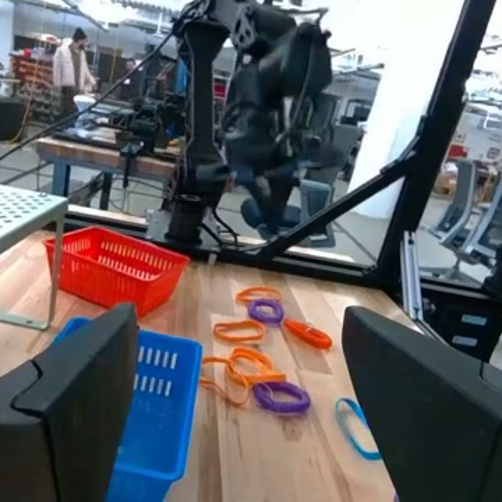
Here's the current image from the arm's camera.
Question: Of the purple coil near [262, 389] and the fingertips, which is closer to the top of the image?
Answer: the fingertips

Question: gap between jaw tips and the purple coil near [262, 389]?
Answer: 35.4 centimeters

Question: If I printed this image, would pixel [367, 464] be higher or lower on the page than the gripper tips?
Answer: lower

